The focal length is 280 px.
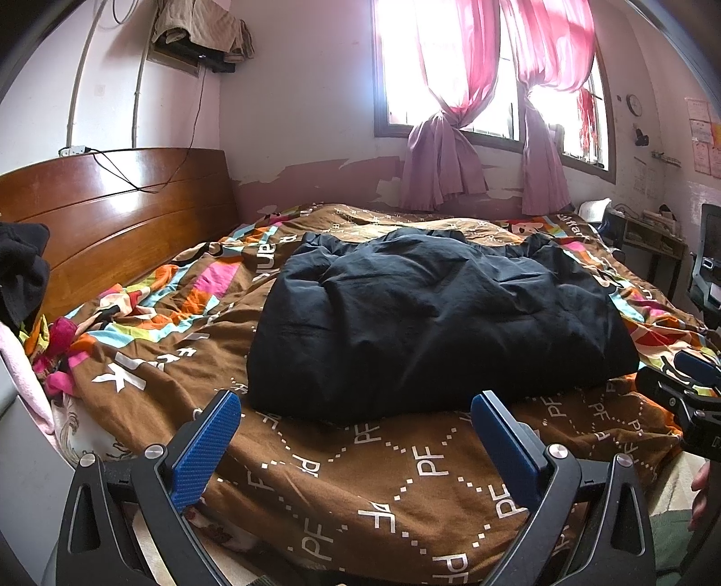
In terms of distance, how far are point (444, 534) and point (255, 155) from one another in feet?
5.922

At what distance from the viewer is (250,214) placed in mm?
1571

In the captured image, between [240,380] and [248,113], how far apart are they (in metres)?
1.685

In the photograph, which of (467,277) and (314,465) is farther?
(467,277)

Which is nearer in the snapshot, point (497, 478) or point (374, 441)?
point (497, 478)

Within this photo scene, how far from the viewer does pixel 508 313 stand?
27.8 cm

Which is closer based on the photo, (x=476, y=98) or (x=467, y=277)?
(x=467, y=277)

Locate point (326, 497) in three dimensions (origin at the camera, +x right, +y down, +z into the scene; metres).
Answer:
(-0.022, 0.133, 0.169)

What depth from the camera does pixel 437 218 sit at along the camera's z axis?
1300 mm

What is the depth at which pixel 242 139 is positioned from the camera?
135.1 cm

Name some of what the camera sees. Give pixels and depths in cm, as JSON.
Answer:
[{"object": "quilt", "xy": [406, 478], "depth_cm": 19.1}]

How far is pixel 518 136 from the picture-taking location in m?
1.218

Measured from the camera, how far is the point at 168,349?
0.401 metres

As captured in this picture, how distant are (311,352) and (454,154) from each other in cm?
146.9

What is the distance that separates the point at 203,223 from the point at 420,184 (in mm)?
1145

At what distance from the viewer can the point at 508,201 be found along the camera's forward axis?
139.3cm

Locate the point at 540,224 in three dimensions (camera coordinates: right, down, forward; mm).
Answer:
(1030, -496, 1251)

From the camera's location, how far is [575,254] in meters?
0.940
